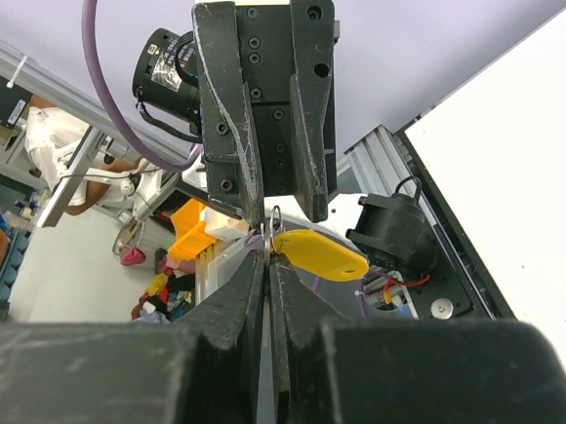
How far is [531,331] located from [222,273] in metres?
0.906

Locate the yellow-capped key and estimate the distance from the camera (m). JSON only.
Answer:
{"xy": [322, 252], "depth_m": 0.152}

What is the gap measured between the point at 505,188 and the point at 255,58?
45.7 cm

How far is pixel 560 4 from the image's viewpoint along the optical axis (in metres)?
0.609

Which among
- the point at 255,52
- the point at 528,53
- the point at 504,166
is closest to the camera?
the point at 255,52

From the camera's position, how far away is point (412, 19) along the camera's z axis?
1.962 ft

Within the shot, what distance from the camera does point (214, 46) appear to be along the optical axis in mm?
180

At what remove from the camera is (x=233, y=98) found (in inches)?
6.65

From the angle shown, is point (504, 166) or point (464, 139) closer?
point (504, 166)

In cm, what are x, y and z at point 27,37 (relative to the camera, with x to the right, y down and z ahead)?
(-36.4, -24.9, 53.3)

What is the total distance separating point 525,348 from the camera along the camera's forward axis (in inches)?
1.29

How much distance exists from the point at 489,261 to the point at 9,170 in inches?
116.50

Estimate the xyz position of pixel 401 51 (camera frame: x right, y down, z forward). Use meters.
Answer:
(0.195, -0.266, 0.634)

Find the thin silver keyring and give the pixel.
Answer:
[274, 225]

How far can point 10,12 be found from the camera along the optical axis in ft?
1.668

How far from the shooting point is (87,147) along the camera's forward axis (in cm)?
79.5

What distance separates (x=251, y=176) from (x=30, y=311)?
94.51 inches

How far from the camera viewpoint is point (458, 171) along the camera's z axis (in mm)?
586

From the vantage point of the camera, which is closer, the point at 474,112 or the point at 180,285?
the point at 474,112
